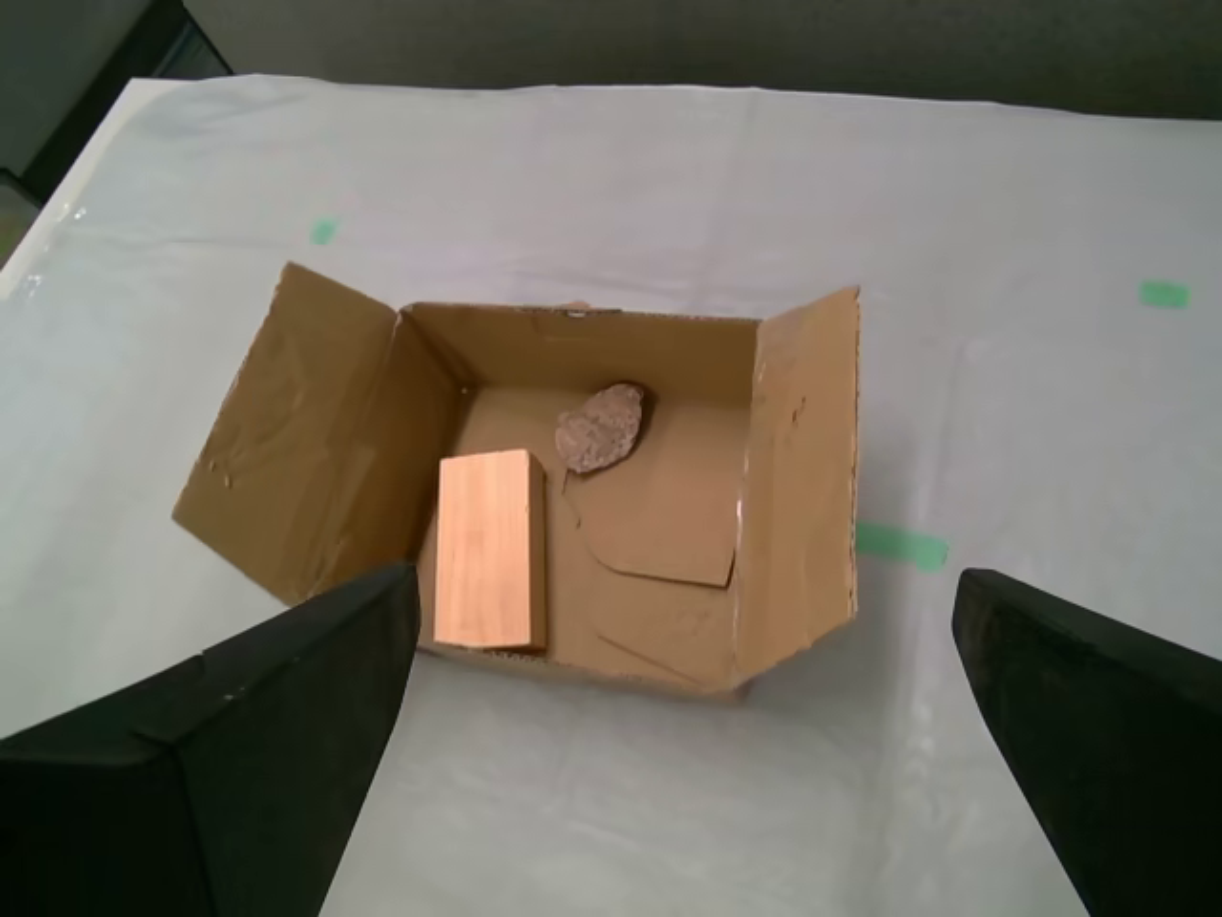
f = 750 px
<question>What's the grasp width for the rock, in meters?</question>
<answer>About 0.060 metres</answer>
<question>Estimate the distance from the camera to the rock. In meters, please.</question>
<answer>About 0.479 metres</answer>
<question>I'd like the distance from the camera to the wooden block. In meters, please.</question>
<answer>About 0.453 metres</answer>
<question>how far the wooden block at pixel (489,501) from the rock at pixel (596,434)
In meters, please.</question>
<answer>About 0.081 metres</answer>
